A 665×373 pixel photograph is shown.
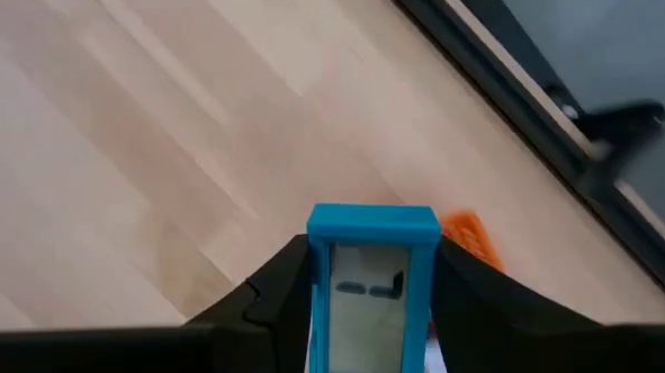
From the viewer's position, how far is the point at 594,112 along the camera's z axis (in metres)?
0.26

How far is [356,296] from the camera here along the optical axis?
100mm

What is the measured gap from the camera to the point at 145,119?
27.9 cm

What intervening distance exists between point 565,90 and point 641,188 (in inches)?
3.65

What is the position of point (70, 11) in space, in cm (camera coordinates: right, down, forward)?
(-19.7, -13.1, 27.6)

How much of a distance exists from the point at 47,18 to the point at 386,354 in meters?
0.34

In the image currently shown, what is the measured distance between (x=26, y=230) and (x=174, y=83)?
164 millimetres

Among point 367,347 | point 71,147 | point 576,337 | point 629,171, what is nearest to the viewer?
point 576,337

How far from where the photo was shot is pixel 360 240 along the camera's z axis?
94mm

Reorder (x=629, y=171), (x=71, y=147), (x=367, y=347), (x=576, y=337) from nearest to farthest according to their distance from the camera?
(x=576, y=337) → (x=367, y=347) → (x=629, y=171) → (x=71, y=147)

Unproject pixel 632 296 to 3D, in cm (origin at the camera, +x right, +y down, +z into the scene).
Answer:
(23.2, 8.5, 27.5)

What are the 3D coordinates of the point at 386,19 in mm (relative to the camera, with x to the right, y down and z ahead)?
(40, -123, 269)

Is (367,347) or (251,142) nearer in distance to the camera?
(367,347)

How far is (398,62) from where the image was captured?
0.887 ft

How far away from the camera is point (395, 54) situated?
0.27 meters

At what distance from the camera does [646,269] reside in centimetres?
27.3

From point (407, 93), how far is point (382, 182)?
6.9 cm

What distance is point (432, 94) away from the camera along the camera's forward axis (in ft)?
0.89

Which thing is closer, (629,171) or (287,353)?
(287,353)

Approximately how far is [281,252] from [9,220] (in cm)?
30.7

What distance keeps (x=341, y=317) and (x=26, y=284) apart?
30.8 centimetres

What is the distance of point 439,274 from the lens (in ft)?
0.29
